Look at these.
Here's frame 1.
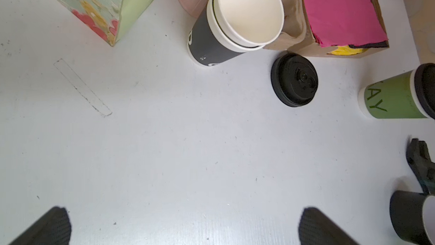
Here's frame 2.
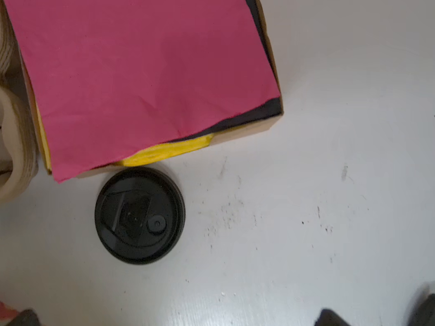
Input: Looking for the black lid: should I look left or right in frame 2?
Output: left
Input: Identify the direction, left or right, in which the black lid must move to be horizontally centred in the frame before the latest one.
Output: left
